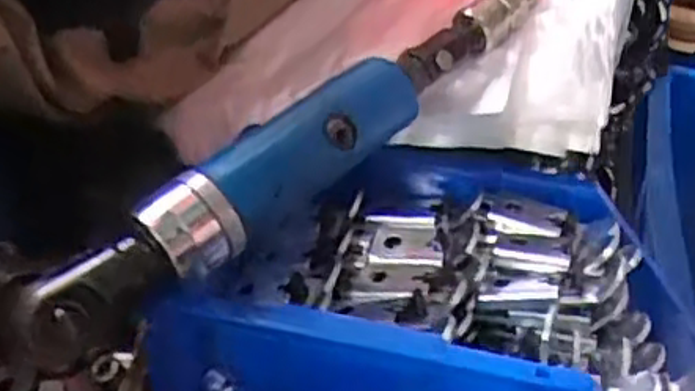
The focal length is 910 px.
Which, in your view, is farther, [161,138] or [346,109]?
[161,138]

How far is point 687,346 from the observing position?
440 mm

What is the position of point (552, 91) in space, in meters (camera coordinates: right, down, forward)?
(0.095, -0.048, 0.410)

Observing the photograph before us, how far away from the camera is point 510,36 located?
0.418 m

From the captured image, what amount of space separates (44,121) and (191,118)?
74 millimetres

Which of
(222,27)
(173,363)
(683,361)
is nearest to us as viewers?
(173,363)

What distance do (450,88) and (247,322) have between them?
14.2 cm

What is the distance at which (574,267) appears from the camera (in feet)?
1.267

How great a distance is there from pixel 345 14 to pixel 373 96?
0.126m

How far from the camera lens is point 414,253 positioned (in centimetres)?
41.1

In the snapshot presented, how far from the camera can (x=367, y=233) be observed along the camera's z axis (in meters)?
0.431

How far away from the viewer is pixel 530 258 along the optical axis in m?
0.396

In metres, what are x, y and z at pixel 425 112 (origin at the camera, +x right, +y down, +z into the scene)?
(0.035, -0.037, 0.403)

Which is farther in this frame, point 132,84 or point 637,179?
point 637,179

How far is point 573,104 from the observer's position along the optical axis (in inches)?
16.11

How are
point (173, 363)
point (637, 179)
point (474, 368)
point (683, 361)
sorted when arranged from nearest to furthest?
point (474, 368), point (173, 363), point (683, 361), point (637, 179)

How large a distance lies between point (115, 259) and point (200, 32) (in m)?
0.233

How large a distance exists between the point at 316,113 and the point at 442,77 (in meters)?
0.069

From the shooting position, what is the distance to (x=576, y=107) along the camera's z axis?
0.409m

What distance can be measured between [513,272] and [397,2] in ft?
0.579

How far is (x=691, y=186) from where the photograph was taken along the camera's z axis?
1.064 metres

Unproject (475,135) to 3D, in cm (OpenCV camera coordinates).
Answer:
(5.8, -2.7, 40.8)
